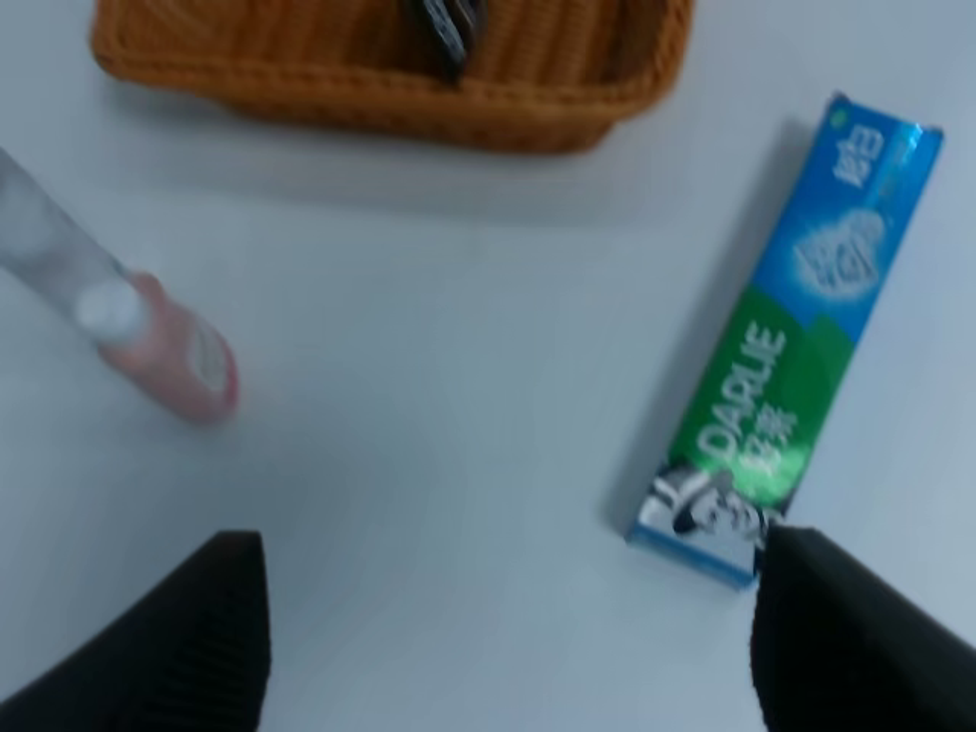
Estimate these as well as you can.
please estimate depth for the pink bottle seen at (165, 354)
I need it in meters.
0.384 m
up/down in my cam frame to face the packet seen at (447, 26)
Up
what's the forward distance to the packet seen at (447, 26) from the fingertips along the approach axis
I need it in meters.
0.346 m
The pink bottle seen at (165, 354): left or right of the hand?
Left
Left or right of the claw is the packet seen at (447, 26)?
Left
